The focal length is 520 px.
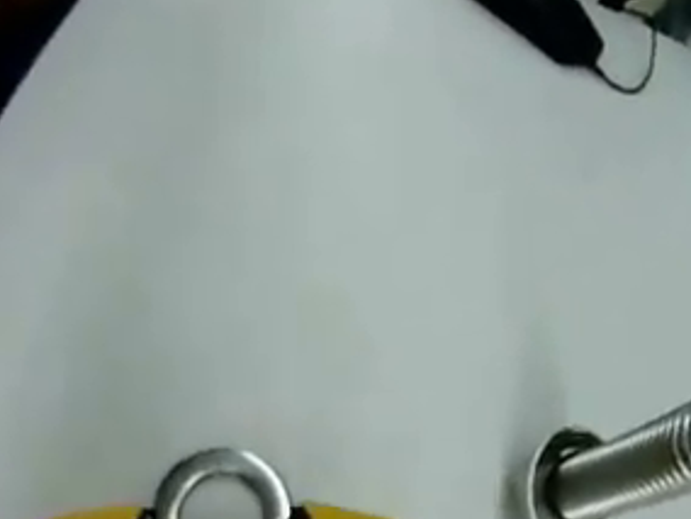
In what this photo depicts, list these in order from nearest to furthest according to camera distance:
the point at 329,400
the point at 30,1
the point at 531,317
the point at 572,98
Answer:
the point at 329,400 < the point at 531,317 < the point at 572,98 < the point at 30,1

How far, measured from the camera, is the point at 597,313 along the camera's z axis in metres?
0.181

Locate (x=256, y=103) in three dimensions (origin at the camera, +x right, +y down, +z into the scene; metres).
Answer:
(-0.034, -0.064, 0.204)

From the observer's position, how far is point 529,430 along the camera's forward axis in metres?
0.150

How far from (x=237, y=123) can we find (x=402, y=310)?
97 millimetres

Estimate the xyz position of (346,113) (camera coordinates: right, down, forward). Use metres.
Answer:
(0.002, -0.060, 0.210)

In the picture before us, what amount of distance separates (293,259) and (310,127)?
0.063 meters

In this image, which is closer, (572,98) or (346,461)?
(346,461)

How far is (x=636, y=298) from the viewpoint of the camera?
0.625ft

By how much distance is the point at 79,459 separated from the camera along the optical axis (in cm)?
11.7

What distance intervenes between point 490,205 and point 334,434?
0.357ft

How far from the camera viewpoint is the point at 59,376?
0.128m

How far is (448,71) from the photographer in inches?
9.62

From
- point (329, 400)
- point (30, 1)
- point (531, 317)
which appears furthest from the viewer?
point (30, 1)

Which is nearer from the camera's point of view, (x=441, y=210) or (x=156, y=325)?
(x=156, y=325)

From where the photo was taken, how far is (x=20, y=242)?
0.485 feet

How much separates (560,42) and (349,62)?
14.0 cm

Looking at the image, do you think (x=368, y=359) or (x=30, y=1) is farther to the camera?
(x=30, y=1)

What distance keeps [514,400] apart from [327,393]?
0.061m

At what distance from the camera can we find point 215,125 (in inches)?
7.58

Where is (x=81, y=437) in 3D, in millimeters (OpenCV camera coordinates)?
(-69, 49, 120)

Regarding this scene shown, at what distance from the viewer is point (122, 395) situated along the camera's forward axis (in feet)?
0.425
